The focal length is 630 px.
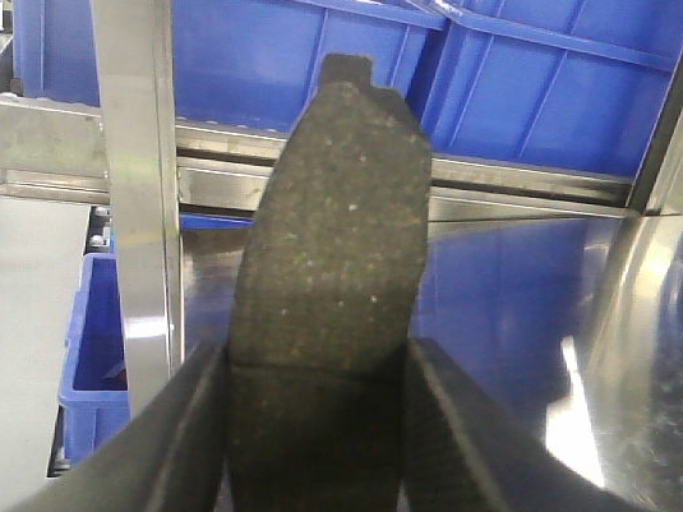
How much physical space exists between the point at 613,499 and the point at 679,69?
77.5 centimetres

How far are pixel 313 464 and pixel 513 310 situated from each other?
0.49 m

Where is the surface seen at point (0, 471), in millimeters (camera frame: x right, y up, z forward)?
(-714, -451, 1326)

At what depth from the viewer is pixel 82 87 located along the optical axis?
0.67 m

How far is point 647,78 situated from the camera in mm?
794

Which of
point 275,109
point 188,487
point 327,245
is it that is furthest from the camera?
point 275,109

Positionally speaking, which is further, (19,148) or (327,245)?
(19,148)

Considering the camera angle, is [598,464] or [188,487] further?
[598,464]

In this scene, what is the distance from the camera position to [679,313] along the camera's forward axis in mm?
612

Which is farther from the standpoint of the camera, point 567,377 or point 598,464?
point 567,377

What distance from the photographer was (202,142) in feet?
2.14

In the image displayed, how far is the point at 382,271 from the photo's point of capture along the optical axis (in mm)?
111

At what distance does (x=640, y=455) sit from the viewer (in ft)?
1.48

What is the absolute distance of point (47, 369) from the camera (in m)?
1.58

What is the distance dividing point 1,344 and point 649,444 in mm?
1609

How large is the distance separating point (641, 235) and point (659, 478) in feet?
1.24

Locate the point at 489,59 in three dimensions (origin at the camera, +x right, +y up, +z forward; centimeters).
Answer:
(17.3, 23.0, 73.3)

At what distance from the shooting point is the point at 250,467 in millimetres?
118

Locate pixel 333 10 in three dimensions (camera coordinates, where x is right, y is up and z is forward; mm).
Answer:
(-8, 273, 689)

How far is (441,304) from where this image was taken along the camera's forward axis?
0.58m

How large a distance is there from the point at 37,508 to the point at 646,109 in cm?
88.7

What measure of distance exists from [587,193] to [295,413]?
77.4 centimetres

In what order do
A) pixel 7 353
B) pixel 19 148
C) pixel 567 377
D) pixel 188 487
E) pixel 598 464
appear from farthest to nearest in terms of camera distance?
1. pixel 7 353
2. pixel 19 148
3. pixel 567 377
4. pixel 598 464
5. pixel 188 487
